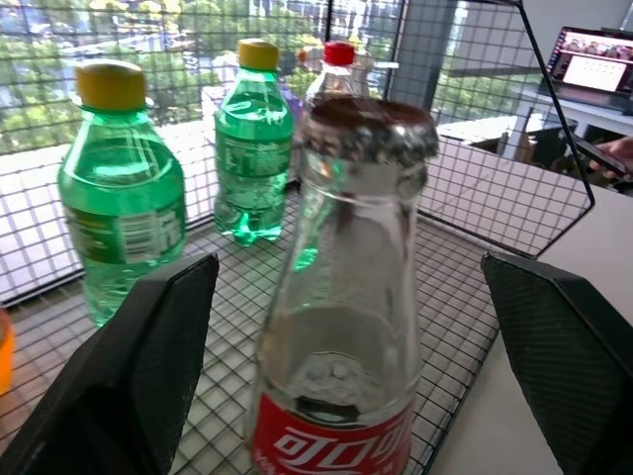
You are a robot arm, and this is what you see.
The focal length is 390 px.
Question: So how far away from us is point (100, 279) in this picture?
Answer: 20.9 centimetres

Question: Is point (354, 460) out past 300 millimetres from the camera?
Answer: no

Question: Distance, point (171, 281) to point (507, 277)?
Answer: 7.3 centimetres

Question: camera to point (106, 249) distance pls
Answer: 19.5 centimetres

